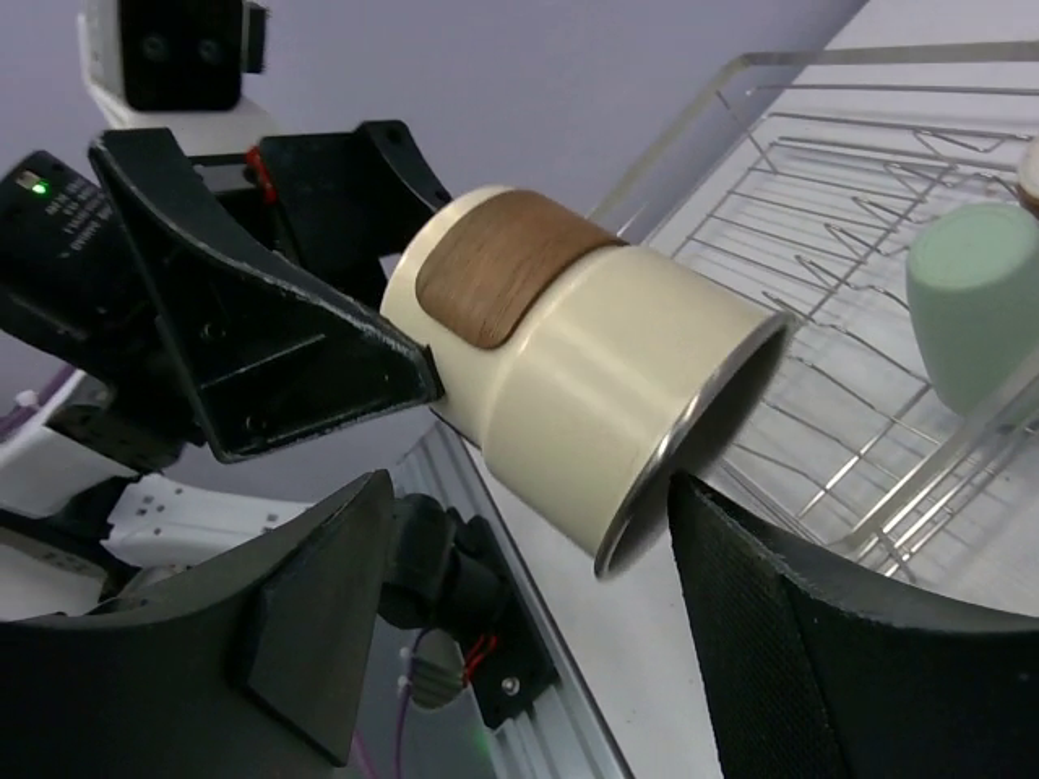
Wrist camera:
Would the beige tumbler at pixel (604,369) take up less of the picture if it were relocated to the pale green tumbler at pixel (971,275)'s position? Yes
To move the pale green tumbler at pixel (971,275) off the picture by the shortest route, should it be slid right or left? Right
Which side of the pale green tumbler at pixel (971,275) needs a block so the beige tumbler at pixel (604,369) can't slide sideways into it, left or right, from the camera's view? Left
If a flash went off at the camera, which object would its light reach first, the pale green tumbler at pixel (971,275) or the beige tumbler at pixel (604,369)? The beige tumbler
